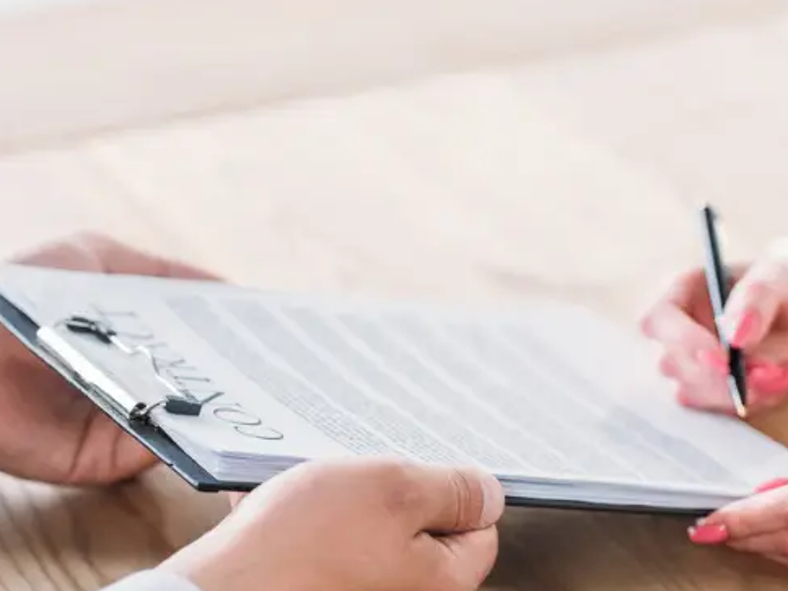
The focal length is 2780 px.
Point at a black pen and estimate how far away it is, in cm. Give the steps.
Pixel: (720, 303)
Edge pixels: (705, 205), (743, 419)
Apparent size = sqrt((743 - 705)^2 + (419 - 205)^2) = 217 px
Real size ≈ 10.0 cm
Depth = focal length * real size / apparent size = 2780 * 10.0 / 217 = 128.1 cm
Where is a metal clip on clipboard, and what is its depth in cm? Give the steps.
Pixel: (103, 381)
Edge pixels: (46, 326), (196, 415)
Apparent size = sqrt((196 - 46)^2 + (415 - 326)^2) = 174 px
Real size ≈ 6.9 cm
Depth = focal length * real size / apparent size = 2780 * 6.9 / 174 = 110.2 cm
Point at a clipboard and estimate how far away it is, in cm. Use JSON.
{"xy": [173, 448], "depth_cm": 106.4}
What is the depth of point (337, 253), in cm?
138.9
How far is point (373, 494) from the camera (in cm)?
104.3
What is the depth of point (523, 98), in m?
1.573
